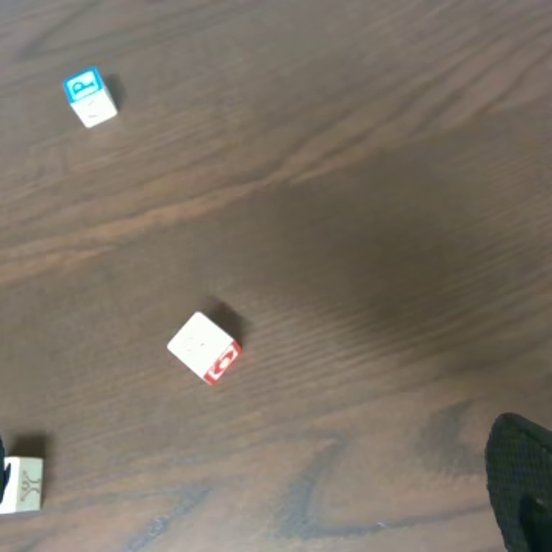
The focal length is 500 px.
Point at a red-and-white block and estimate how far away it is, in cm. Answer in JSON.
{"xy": [203, 345], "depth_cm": 30.0}
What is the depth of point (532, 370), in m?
0.288
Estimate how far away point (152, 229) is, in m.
0.374
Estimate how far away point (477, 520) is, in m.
0.266
